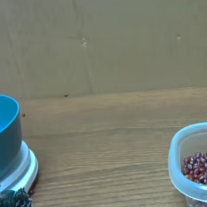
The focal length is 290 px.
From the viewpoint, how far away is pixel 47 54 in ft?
2.113

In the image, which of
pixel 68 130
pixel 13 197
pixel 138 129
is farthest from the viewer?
pixel 68 130

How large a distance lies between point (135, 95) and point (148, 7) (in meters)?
0.180

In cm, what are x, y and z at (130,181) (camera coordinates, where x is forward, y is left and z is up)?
(38.0, -3.6, -10.0)

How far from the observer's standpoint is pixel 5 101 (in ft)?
1.392

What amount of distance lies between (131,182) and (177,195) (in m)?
0.065

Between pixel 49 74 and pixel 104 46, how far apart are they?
13.6 centimetres

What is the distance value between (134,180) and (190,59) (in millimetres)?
307

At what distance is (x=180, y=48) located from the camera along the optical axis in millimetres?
574

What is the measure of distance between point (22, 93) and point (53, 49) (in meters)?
0.132

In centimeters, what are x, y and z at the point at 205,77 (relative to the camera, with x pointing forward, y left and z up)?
(58.9, -21.4, 5.4)

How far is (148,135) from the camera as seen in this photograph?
1.535 ft

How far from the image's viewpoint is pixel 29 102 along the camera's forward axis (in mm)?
682

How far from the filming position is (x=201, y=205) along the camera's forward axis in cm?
25.7

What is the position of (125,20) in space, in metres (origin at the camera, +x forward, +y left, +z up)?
(0.574, -0.044, 0.162)

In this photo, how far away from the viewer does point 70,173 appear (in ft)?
1.382

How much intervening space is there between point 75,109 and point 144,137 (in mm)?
189

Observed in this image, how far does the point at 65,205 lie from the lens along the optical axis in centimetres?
36.7

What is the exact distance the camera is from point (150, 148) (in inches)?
17.08

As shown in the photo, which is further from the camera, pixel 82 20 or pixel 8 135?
pixel 82 20

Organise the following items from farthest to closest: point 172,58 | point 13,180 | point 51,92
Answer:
point 51,92 > point 172,58 > point 13,180

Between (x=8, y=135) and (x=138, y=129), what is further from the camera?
(x=138, y=129)

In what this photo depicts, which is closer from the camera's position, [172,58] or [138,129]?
[138,129]
